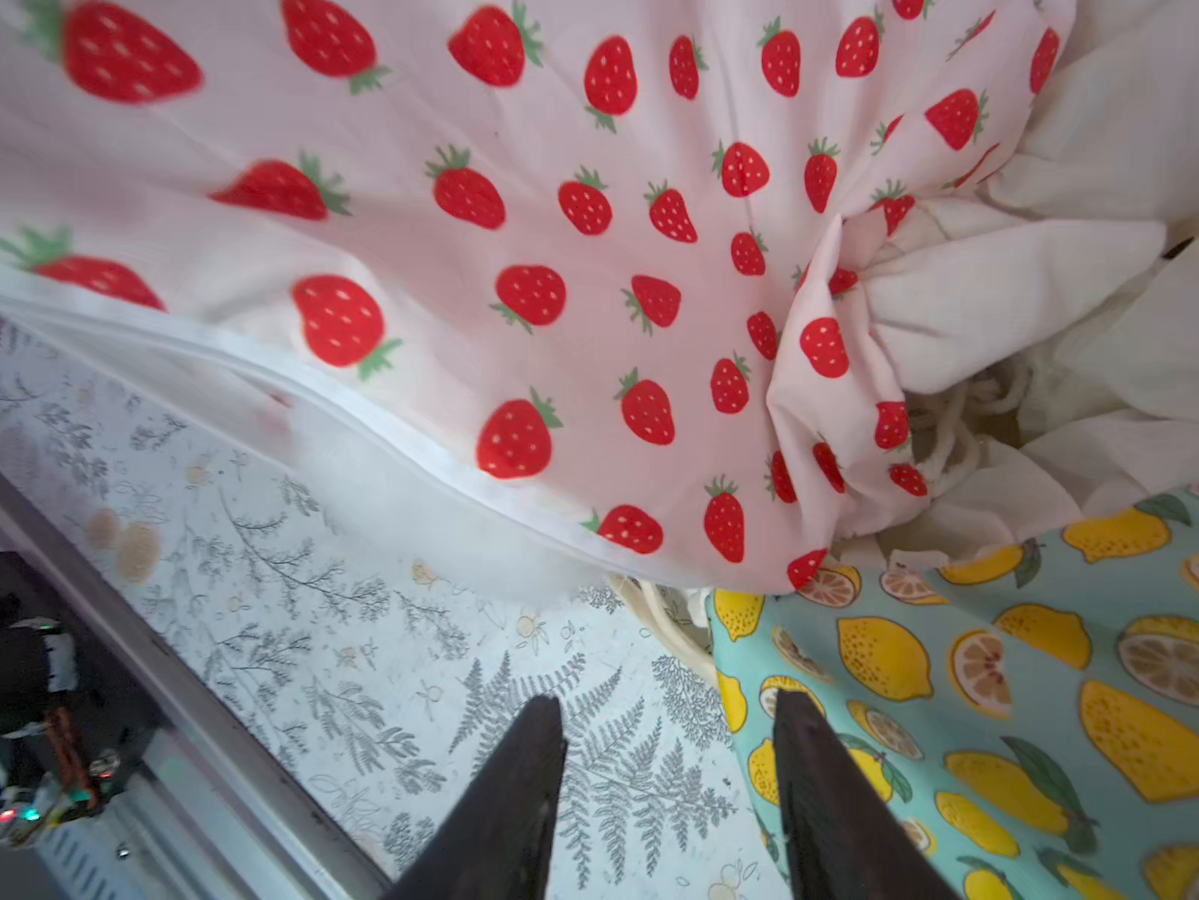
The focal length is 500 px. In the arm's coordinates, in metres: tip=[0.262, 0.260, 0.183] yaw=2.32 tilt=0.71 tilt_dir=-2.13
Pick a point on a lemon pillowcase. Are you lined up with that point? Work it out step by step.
Lemon pillowcase: pixel (1121, 700)
Going straight down, the gripper lands at: (713, 662)
Offset right in the picture ≈ 0.091 m
Offset up in the picture ≈ 0.004 m
Picture right, in the arm's axes = (cos(yaw), sin(yaw)) = (cos(2.32), sin(2.32)) = (-0.681, 0.732)
Picture up, in the arm's axes = (-sin(yaw), cos(yaw)) = (-0.732, -0.681)
Move = offset right * picture right + offset up * picture up = 0.091 * (-0.681, 0.732) + 0.004 * (-0.732, -0.681) = (-0.065, 0.064) m
Target = tip + move = (0.262, 0.260) + (-0.065, 0.064) = (0.197, 0.324) m
Length of the move = sqrt((-0.065)^2 + 0.064^2) = 0.091 m
Lined up (within 0.02 m)? 0.091 >= 0.02, so no
